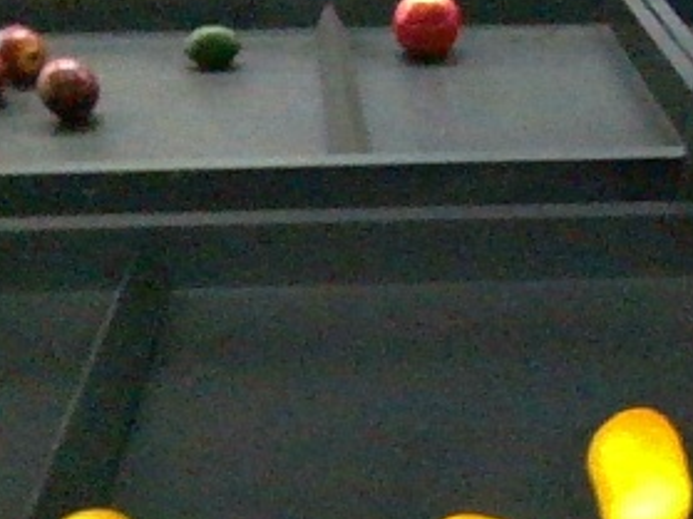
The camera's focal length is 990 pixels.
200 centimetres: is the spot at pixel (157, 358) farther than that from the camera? no
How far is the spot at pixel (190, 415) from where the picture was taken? approx. 79.4 centimetres
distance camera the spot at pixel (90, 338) approx. 89.5 centimetres
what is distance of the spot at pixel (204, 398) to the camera approx. 81.4 centimetres
